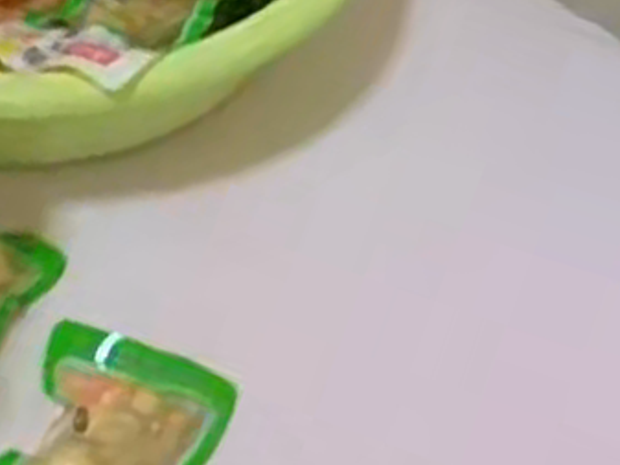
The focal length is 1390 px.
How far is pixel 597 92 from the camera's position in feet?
2.507

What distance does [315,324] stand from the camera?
599 mm

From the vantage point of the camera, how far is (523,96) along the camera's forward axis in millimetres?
780

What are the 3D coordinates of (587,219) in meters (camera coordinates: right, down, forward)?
(0.146, -0.008, 0.759)

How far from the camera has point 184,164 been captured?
64.4 centimetres

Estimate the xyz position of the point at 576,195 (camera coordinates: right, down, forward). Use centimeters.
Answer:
(14.1, -2.0, 76.5)

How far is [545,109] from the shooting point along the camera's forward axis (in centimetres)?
77.5

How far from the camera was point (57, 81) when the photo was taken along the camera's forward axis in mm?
527

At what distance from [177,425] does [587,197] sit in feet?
0.991

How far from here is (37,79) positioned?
0.527 meters

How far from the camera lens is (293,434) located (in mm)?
571

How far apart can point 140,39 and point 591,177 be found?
11.47 inches

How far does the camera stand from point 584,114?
76.6 cm

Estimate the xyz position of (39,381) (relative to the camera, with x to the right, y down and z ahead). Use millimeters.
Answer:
(-108, 60, 558)

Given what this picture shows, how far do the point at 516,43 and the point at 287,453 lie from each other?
31.6 cm
